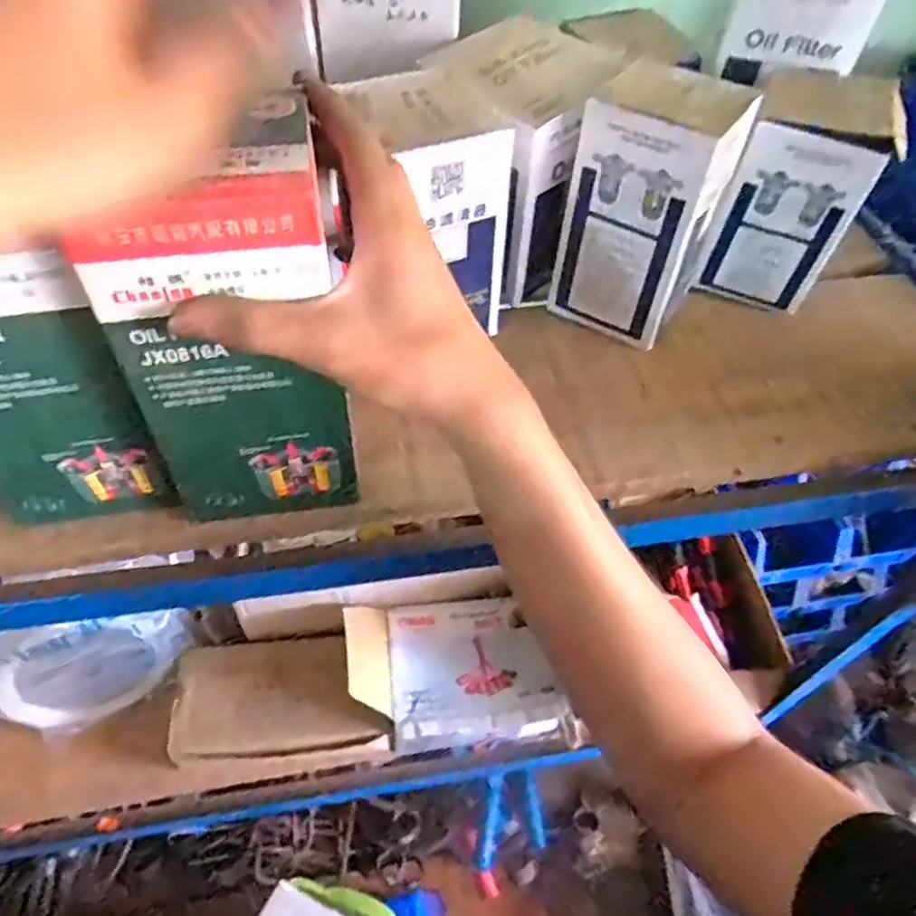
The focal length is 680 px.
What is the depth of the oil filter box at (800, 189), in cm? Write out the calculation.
Edges: (855, 75), (765, 309)
Physical span: about 18.6 cm
Apparent span = sqrt((855 - 765)^2 + (309 - 75)^2) = 251 px
Distance from the camera = focal length * physical span / apparent span = 680 * 18.6 / 251 = 50.4 cm
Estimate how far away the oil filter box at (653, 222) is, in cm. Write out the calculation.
Edges: (689, 70), (590, 328)
Physical span: about 19.2 cm
Apparent span = sqrt((689 - 590)^2 + (328 - 70)^2) = 276 px
Distance from the camera = focal length * physical span / apparent span = 680 * 19.2 / 276 = 47.3 cm
